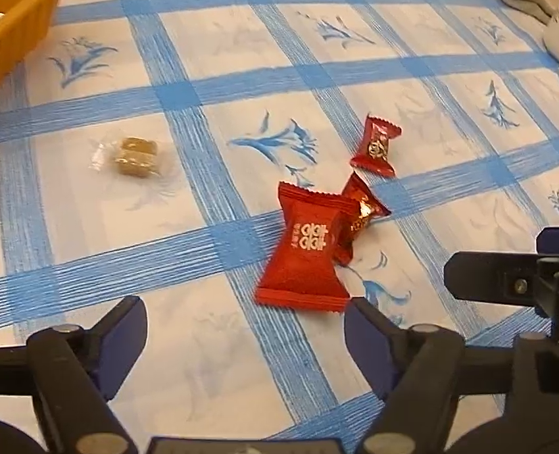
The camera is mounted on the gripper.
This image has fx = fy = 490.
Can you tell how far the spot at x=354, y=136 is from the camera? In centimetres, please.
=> about 34.3 centimetres
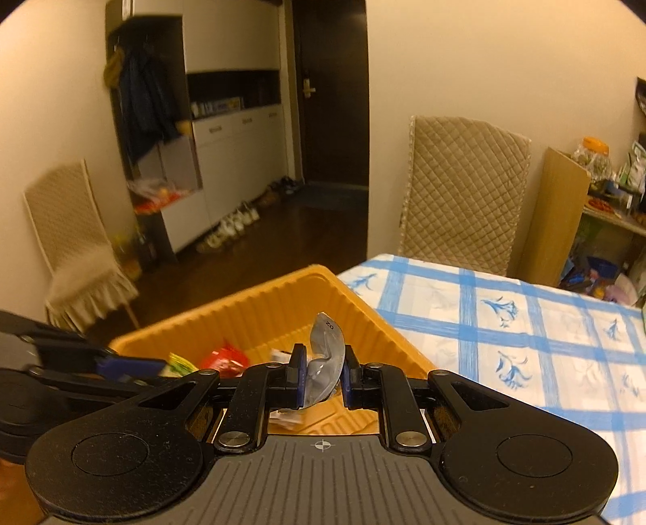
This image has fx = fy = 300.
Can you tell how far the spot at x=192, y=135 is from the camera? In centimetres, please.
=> about 173.0 centimetres
